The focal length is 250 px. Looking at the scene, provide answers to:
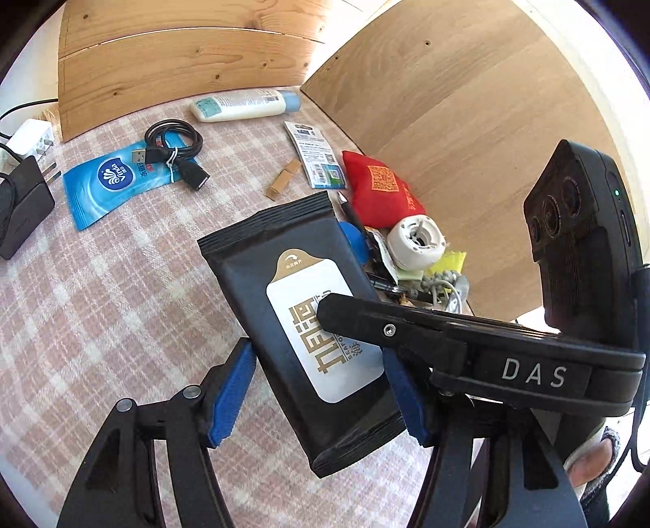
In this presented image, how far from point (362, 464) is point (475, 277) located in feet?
1.072

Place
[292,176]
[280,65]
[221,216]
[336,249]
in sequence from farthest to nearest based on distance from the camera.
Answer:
1. [280,65]
2. [292,176]
3. [221,216]
4. [336,249]

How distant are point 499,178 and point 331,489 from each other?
16.52 inches

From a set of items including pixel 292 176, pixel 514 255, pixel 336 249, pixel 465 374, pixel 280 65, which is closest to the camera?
pixel 465 374

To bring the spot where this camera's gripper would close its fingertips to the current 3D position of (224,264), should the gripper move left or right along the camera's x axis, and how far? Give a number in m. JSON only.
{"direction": "left", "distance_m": 0.048}

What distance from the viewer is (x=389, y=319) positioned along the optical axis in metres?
0.092

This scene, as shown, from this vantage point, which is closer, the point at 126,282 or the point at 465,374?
the point at 465,374

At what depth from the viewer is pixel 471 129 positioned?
10.10 inches

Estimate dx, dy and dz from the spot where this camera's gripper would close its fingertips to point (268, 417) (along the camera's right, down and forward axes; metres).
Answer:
(-0.038, 0.067, 0.026)

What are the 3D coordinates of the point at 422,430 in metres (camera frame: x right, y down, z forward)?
(0.031, 0.047, 0.061)

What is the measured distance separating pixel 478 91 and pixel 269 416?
443mm

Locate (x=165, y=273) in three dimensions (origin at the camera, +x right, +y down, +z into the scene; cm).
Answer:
(-10.9, -0.1, 15.0)

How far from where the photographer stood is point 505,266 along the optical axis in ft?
1.055

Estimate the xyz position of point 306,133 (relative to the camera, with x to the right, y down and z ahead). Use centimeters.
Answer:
(-1.8, -18.0, 28.0)

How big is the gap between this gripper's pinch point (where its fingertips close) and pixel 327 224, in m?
0.062

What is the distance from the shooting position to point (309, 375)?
4.39 inches

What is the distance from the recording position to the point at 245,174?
0.215 m

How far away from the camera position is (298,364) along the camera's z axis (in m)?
0.112

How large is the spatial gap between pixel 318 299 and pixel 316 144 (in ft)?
0.768

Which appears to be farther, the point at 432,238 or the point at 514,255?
the point at 514,255

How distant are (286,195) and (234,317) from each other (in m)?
0.130

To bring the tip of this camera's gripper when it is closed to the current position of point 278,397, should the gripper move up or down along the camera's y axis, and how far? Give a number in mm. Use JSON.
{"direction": "down", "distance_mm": 25}

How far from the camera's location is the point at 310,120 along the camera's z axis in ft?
1.009

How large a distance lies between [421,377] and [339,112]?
1.241 feet

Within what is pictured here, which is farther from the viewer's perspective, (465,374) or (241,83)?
(241,83)

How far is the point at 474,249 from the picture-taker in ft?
1.104

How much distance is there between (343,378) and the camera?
0.113 m
